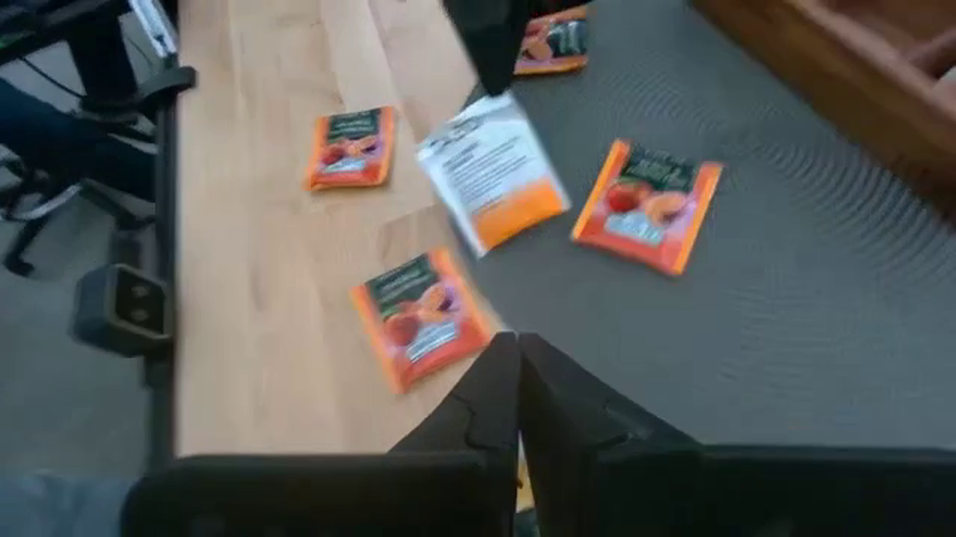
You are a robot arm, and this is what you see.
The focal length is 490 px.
<question>Could a parallel gripper set to 5 cm close around the orange sachet at pixel [426, 325]?</question>
<answer>Nope.</answer>
<question>How wide is the orange-red sachet at pixel [652, 194], so I know how far to open the claw in cm?</question>
<answer>Around 6.4 cm.</answer>
